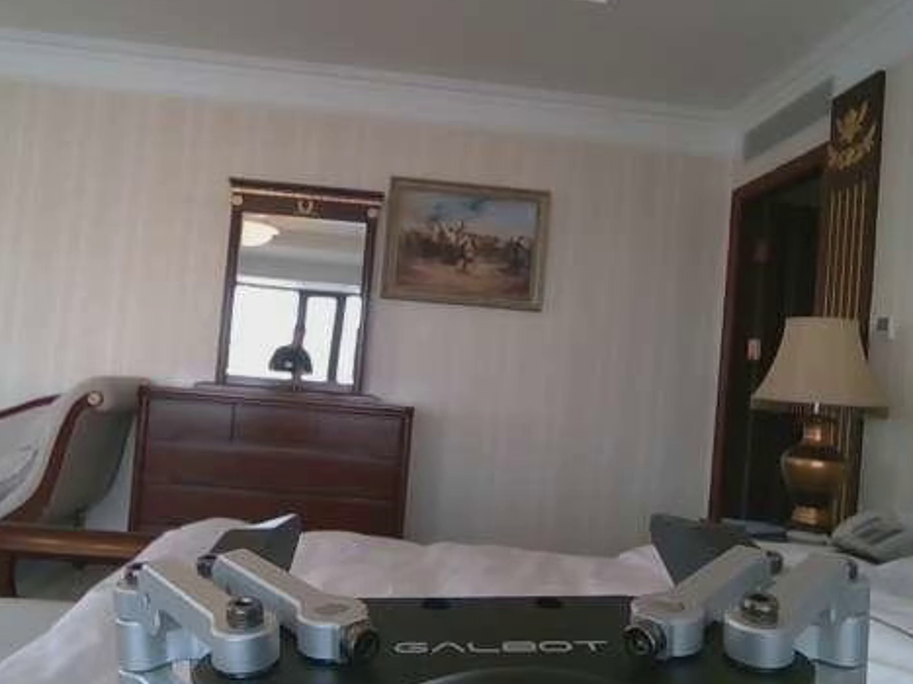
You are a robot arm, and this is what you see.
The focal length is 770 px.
Q: Does the framed painting surpass 2 meters in width? Yes or no?
A: no
Q: please estimate depth for the framed painting
In metres, please. Roughly is fine. Just the number.
A: 3.8
Q: Please identify which of the dark dresser and the bedside lamp is nearest the camera.
A: bedside lamp
